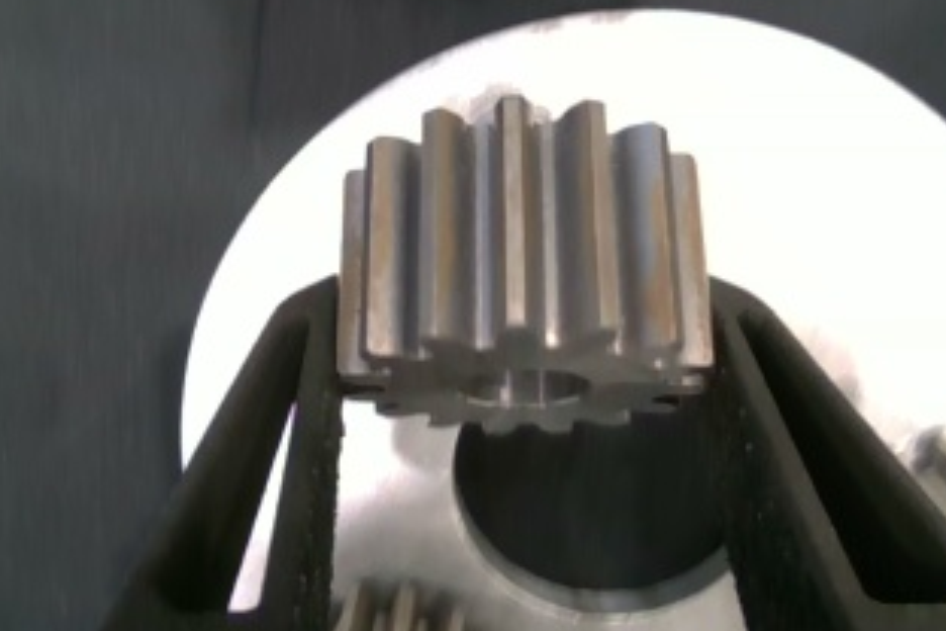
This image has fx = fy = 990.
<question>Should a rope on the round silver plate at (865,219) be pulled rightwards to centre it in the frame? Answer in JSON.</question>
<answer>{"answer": "no"}</answer>
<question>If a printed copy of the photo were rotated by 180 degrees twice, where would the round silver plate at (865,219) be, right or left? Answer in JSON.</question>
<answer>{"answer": "right"}</answer>
